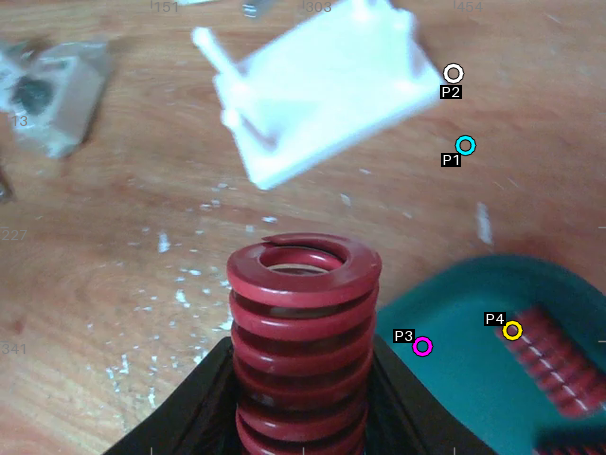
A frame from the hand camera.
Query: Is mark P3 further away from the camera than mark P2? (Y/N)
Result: N
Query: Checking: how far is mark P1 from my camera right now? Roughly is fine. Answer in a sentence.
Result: Relative to the camera, mark P1 sits at a depth of 261 mm.
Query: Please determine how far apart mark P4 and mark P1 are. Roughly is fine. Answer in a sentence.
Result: The 3D distance between mark P4 and mark P1 comes to 130 mm.
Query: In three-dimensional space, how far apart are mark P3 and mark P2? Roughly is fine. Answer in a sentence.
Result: As the crow flies, mark P3 to mark P2 is 202 mm.
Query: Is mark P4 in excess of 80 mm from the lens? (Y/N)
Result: Y
